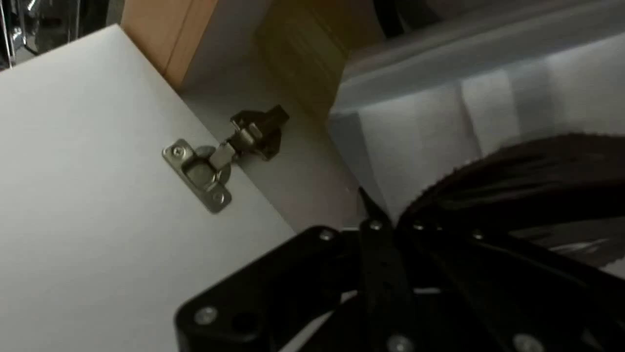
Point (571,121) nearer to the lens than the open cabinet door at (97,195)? Yes.
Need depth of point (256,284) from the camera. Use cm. Roughly 10 cm.
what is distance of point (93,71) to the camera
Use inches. Its depth is about 10 in.
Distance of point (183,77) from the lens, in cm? Point (183,77) sits about 28 cm away.
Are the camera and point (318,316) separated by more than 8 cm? Yes.
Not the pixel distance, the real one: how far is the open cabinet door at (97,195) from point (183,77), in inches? They're about 4 in apart.
